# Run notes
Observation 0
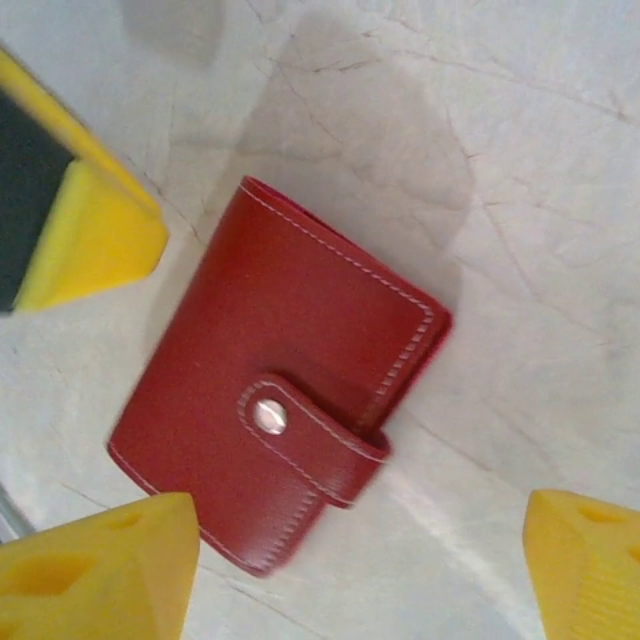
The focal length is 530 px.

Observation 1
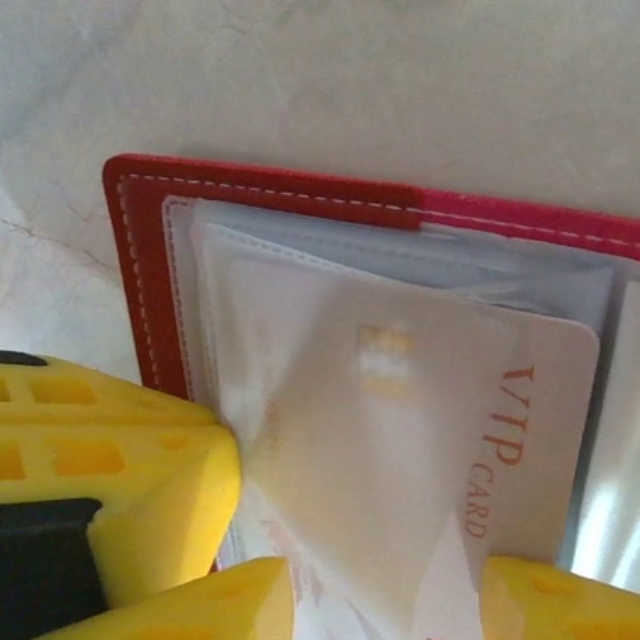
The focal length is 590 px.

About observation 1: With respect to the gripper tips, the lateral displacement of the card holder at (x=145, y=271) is 4.5 centimetres to the left.
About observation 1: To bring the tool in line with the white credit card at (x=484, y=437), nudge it right.
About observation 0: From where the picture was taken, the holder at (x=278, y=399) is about 14.8 centimetres away.
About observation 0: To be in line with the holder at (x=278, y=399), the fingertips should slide 2.2 centimetres to the left.
